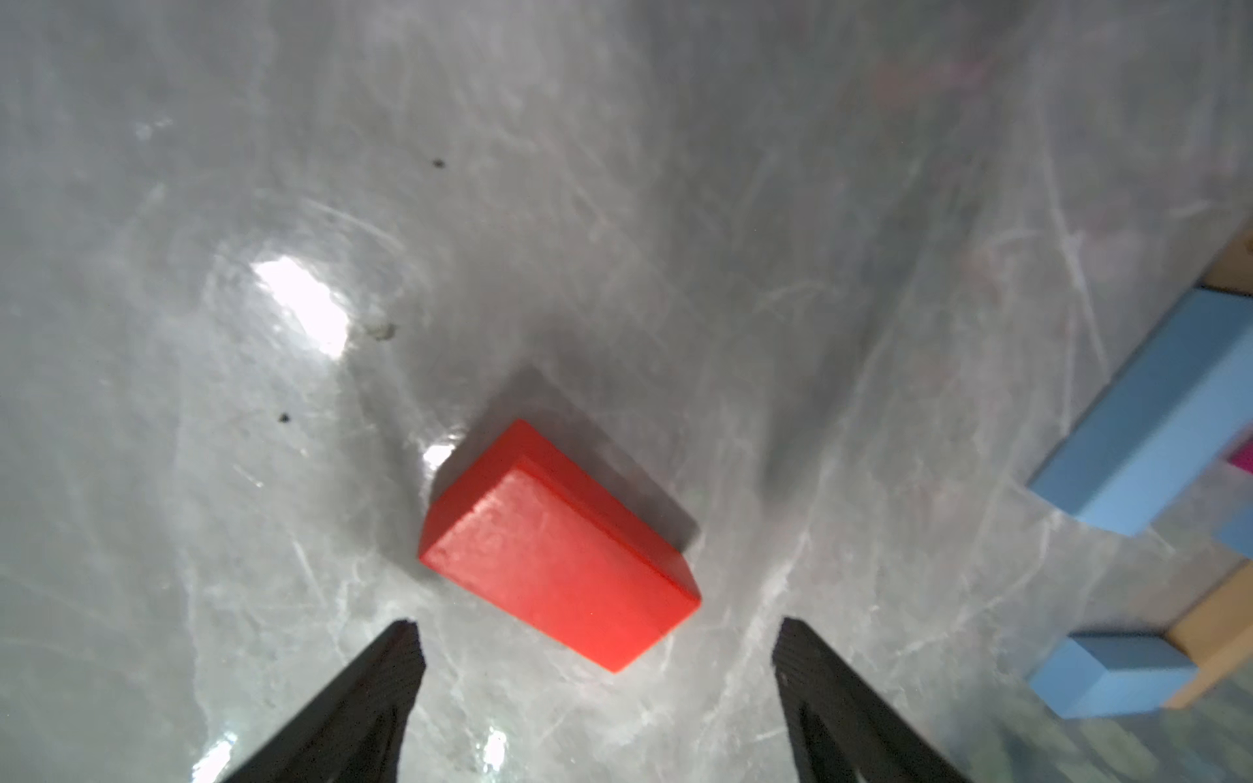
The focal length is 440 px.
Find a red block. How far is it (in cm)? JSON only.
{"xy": [528, 534], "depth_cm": 8.8}
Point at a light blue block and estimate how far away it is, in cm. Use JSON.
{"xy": [1103, 675], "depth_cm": 16.8}
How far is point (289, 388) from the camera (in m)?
0.081
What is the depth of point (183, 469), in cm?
8.4
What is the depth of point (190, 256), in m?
0.070
